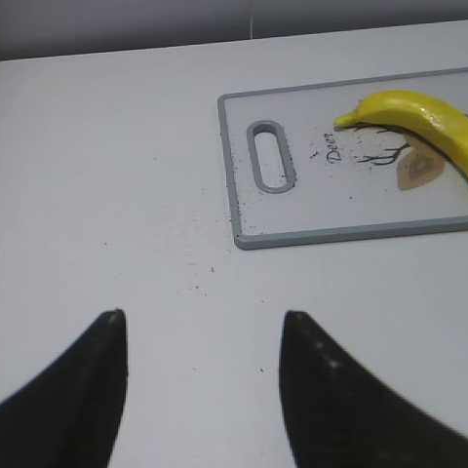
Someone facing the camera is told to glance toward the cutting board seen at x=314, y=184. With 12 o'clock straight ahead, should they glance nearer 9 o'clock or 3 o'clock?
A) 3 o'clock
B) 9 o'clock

B

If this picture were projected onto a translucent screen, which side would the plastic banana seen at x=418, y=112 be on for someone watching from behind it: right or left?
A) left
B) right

A

